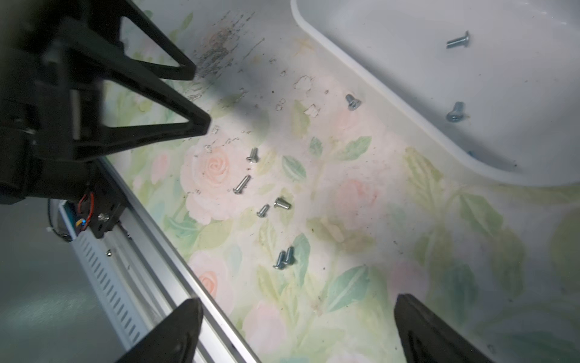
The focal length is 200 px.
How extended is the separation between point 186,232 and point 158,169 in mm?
105

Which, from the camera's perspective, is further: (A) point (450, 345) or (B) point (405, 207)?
(B) point (405, 207)

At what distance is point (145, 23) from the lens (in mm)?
160

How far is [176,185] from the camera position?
28.4 cm

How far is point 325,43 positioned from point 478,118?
14.4cm

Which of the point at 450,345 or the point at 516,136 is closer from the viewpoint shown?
the point at 450,345

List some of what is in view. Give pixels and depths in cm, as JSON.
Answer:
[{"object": "box floor", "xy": [497, 82], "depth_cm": 17.5}, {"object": "grey aluminium rail", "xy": [172, 253], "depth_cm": 27.0}]

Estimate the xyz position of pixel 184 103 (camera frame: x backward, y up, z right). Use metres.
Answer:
(-0.137, 0.052, -0.072)

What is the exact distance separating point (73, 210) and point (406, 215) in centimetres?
49.4

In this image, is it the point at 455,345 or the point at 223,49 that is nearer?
the point at 455,345

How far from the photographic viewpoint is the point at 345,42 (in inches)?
9.00

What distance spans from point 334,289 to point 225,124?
8.82 inches

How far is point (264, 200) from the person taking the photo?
235 millimetres

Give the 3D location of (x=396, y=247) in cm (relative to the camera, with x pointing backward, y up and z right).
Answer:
(-18.4, -5.1, 9.5)

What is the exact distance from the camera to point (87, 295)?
0.312 meters

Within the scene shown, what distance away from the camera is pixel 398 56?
20.6cm

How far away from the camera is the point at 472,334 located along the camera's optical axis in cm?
15.8

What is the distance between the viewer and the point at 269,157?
241 millimetres
